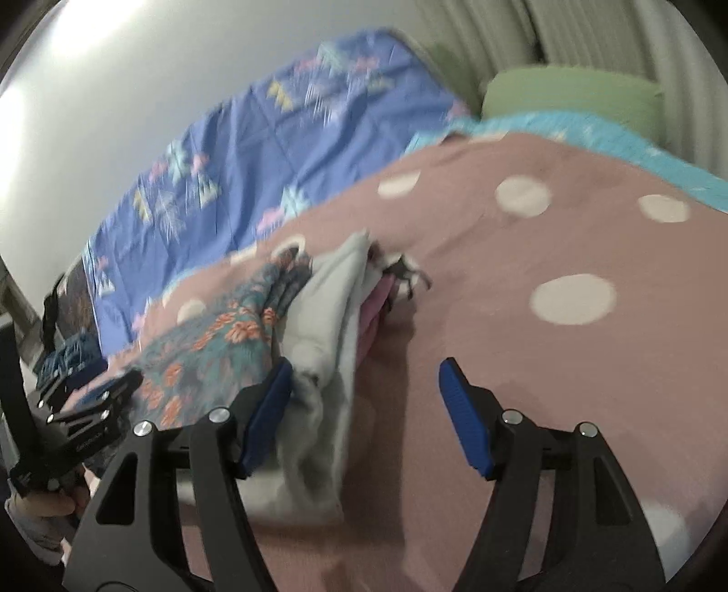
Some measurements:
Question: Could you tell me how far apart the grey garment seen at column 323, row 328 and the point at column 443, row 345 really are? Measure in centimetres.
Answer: Roughly 7.7 cm.

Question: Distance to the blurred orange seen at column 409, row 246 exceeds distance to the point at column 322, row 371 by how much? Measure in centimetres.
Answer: I can't see the blurred orange here.

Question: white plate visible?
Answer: No

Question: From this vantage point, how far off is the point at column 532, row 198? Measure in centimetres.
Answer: I'd estimate 27.0 cm.

